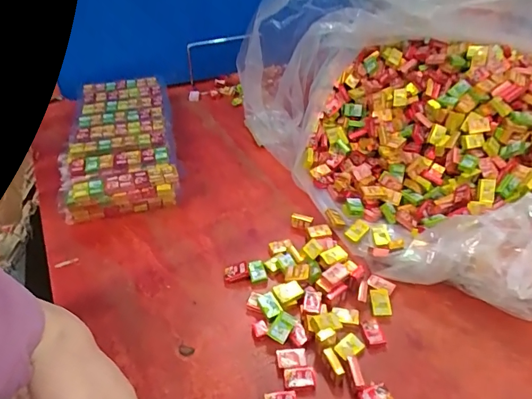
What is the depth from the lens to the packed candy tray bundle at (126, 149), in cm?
60.8
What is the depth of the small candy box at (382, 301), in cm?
40.4
